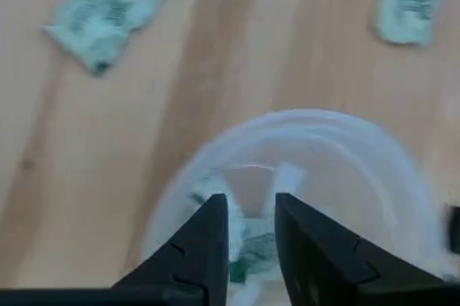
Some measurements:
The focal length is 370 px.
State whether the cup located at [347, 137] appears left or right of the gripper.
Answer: right
